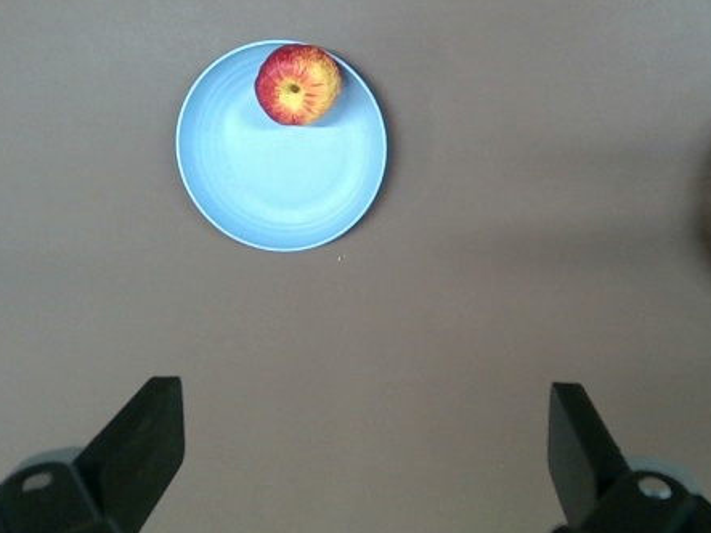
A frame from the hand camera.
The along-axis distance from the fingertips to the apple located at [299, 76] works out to 14.6 in.
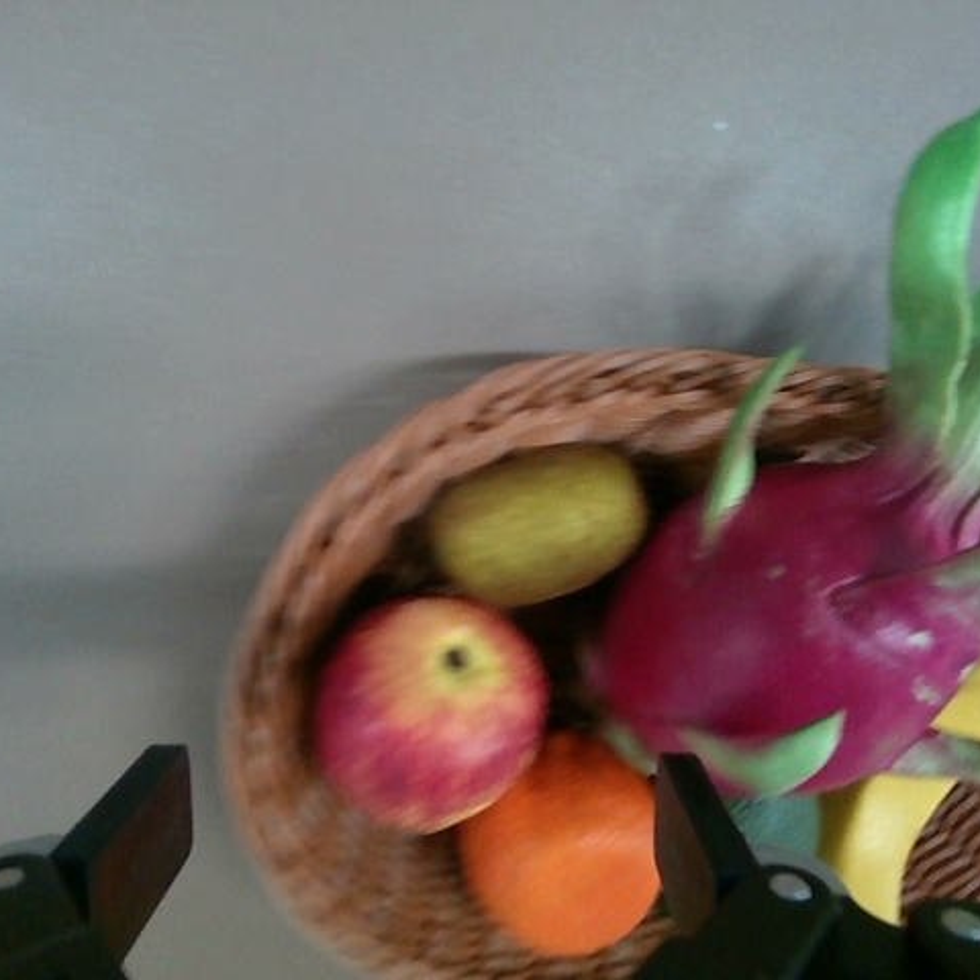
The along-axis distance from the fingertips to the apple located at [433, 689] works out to 2.6 in.
